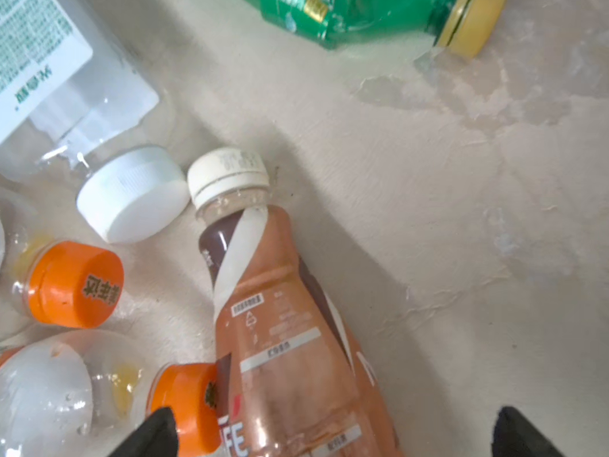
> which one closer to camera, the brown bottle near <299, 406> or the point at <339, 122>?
the brown bottle near <299, 406>
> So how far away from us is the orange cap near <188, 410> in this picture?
14.1 centimeters
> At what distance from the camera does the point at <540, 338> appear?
15.9 centimeters
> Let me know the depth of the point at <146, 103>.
18.7 centimeters
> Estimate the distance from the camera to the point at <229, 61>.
18.9 centimeters
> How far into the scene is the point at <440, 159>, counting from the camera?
17.0 centimeters
